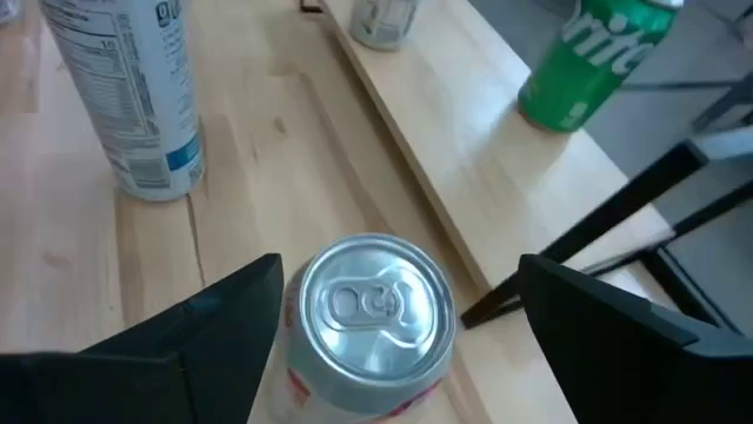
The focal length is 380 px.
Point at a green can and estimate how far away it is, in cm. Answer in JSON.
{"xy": [615, 30], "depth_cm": 26.5}
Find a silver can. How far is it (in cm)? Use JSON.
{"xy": [391, 25], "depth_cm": 33.4}
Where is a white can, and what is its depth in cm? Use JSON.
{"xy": [119, 35], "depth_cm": 16.7}
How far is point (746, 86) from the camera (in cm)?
212.9
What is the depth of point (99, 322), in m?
0.212
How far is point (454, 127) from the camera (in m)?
0.318
